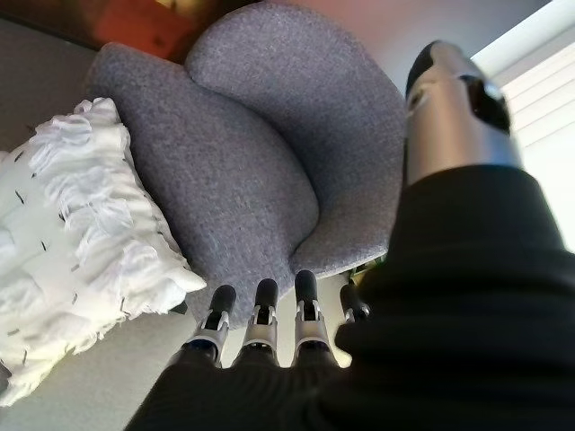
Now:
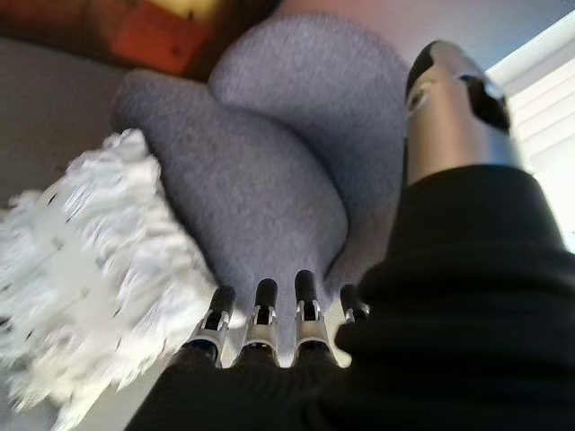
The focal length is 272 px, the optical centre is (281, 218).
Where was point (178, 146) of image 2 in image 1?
[148, 116]
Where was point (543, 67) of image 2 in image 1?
[504, 78]
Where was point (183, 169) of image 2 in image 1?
[153, 138]
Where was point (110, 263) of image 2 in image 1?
[72, 219]
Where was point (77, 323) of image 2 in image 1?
[34, 278]
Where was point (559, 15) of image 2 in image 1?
[514, 24]
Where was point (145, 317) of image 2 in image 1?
[105, 273]
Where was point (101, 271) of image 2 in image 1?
[62, 227]
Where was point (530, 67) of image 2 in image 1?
[493, 77]
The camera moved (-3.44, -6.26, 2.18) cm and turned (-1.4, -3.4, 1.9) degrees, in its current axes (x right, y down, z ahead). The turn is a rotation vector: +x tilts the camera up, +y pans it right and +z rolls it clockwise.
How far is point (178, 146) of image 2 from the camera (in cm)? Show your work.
In image 1: (148, 116)
Lens distortion: small
With the camera's turn undone = (148, 116) rotated by (1.4, 3.4, -1.9) degrees = (163, 115)
Shift in y = 115 − 146 = -31 px
Pixels from centre = 115 − 218 = -103 px
Depth = (focal length × move down − pixels from centre × move ahead) / shift = (272 × (-6.26) − (-103) × 2.18) / (-31) = (-1702.72 − (-224.54)) / (-31) = -1478.18 / (-31) = 47.7 cm
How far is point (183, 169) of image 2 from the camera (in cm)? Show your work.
In image 1: (153, 138)
Lens distortion: small
With the camera's turn undone = (153, 138) rotated by (1.4, 3.4, -1.9) degrees = (169, 137)
Shift in y = 137 − 169 = -32 px
Pixels from centre = 137 − 218 = -81 px
Depth = (focal length × move down − pixels from centre × move ahead) / shift = (272 × (-6.26) − (-81) × 2.18) / (-32) = (-1702.72 − (-176.58)) / (-32) = -1526.14 / (-32) = 47.7 cm
